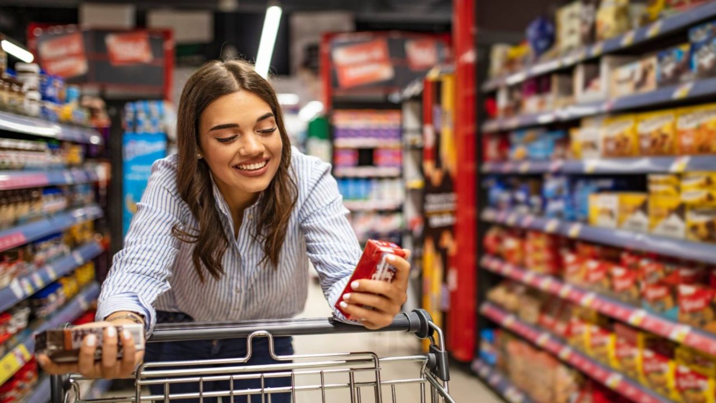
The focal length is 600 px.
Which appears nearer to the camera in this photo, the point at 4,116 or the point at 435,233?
the point at 4,116

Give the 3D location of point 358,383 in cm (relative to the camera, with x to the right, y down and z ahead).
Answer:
(0, 40, 132)

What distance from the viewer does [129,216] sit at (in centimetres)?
431

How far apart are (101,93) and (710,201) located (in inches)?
371

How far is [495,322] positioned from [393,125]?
4427mm

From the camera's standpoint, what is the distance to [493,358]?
427cm

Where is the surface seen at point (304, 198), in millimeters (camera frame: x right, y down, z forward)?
(-146, -7, 1627)

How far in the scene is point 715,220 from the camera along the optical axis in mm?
2426

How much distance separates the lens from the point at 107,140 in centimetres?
489

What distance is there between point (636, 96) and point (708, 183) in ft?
1.80

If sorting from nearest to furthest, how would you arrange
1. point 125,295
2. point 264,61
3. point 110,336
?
point 110,336 → point 125,295 → point 264,61

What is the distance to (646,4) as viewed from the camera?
311 cm

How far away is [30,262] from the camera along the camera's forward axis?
3.03 meters

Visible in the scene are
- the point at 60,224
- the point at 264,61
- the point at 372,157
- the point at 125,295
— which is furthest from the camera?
the point at 264,61

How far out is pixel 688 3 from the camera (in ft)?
8.67

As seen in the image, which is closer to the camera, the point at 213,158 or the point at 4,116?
the point at 213,158

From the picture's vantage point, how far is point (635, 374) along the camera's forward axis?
9.48 feet

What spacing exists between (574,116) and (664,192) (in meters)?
0.72

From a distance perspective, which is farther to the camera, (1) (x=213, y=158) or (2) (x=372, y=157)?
(2) (x=372, y=157)

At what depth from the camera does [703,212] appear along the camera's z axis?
249cm

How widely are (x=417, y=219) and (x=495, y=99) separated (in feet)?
4.86

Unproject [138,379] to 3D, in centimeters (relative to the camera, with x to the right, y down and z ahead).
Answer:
(-46, 37, 126)

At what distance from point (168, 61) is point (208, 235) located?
26.2 feet
